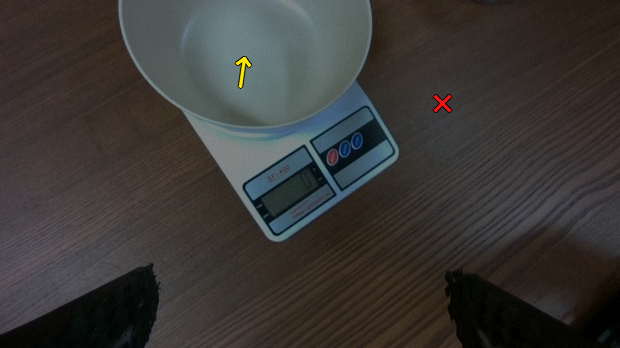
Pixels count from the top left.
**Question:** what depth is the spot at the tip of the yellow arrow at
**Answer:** Somewhere near 269 mm.

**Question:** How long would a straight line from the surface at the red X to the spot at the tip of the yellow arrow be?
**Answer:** Around 214 mm, point to point.

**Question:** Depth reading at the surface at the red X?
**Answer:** About 339 mm from the camera.

